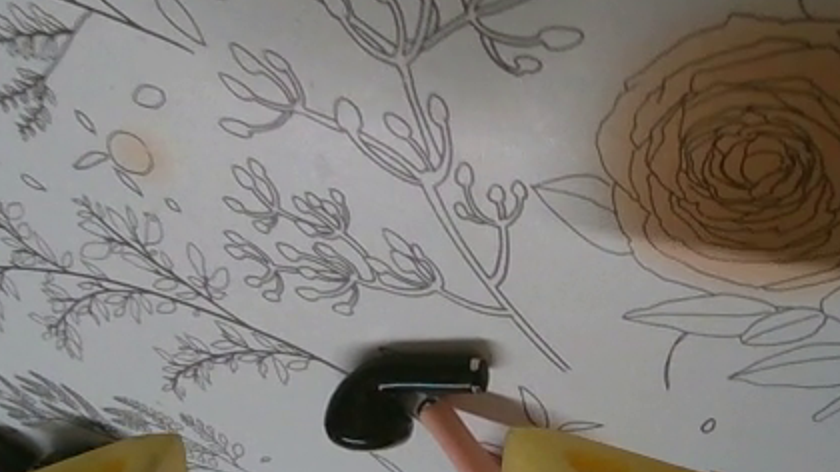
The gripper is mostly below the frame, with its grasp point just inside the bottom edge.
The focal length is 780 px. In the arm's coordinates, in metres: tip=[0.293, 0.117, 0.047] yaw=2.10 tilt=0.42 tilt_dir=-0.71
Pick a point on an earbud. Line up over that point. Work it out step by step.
Earbud: pixel (435, 417)
Going straight down, the gripper lands at: (437, 272)
Offset right in the picture ≈ 0.003 m
Offset up in the picture ≈ -0.029 m
Picture right, in the arm's axes = (cos(yaw), sin(yaw)) = (cos(2.10), sin(2.10)) = (-0.505, 0.863)
Picture up, in the arm's axes = (-sin(yaw), cos(yaw)) = (-0.863, -0.505)
Move = offset right · picture right + offset up · picture up = 0.003 · (-0.505, 0.863) + (-0.029) · (-0.863, -0.505) = (0.024, 0.017) m
New position = tip + move = (0.293, 0.117) + (0.024, 0.017) = (0.317, 0.134) m
Distance to move = √(0.024² + 0.017²) = 0.029 m
Lined up before the move (within 0.02 m)? 0.029 ≥ 0.02, so no
